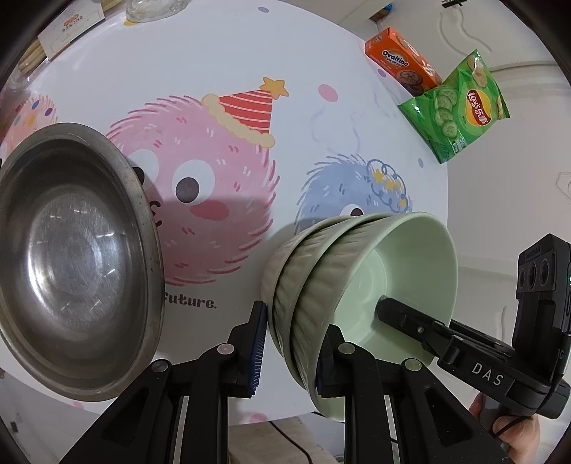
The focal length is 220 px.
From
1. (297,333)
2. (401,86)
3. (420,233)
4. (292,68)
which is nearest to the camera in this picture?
(297,333)

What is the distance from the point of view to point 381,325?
15.0 centimetres

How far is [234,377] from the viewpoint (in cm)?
6.8

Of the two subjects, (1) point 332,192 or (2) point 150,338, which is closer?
(2) point 150,338

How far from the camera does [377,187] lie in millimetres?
224

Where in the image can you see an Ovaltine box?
[402,64]

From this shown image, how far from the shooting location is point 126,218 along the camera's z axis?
0.392 ft

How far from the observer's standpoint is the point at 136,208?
0.298 feet

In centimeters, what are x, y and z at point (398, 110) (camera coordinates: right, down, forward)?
(16.0, -20.1, 23.6)

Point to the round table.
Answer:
(250, 46)

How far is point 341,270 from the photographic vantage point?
0.075 metres

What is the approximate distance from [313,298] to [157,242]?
81mm

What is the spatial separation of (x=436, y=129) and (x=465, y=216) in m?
0.864

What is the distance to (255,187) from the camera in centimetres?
17.1

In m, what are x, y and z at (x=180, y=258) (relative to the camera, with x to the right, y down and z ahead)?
(-0.080, 0.006, 0.153)

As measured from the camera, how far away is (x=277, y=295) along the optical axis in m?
0.111

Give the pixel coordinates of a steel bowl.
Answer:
(75, 264)

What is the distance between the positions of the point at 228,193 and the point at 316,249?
101mm

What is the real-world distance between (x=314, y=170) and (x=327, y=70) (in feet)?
0.449

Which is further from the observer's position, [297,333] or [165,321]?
[165,321]
